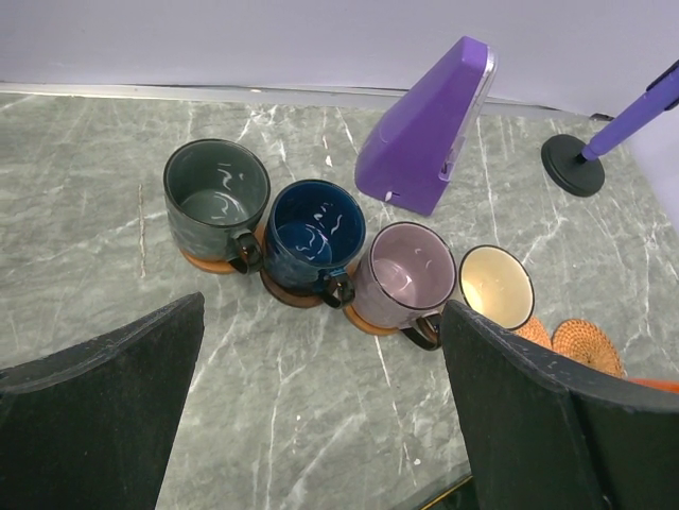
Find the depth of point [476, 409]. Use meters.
0.110 meters
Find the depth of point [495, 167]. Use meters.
0.623 meters
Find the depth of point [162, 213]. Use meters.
0.433 meters
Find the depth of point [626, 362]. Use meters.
0.546 meters
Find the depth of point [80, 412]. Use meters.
0.079 meters
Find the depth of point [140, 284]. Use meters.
0.397 meters
